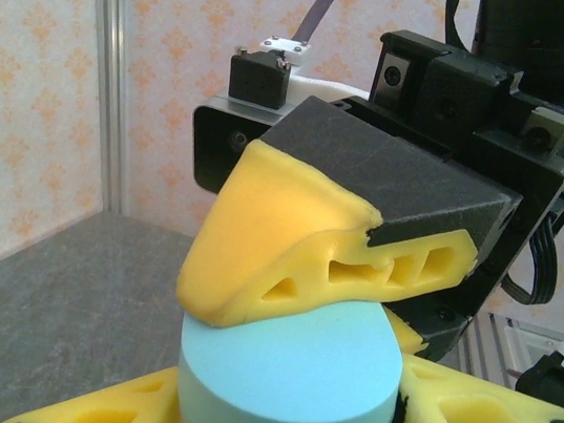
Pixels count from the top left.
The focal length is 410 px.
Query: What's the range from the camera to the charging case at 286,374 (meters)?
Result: 0.066 meters.
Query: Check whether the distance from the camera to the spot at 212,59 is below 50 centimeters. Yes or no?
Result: No.
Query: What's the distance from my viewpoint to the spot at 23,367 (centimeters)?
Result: 46.6 centimeters.
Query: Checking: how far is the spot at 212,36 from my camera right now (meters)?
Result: 0.708 meters.
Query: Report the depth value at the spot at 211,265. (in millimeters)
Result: 76 millimeters.
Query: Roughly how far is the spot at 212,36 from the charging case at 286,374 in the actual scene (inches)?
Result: 28.7 inches.
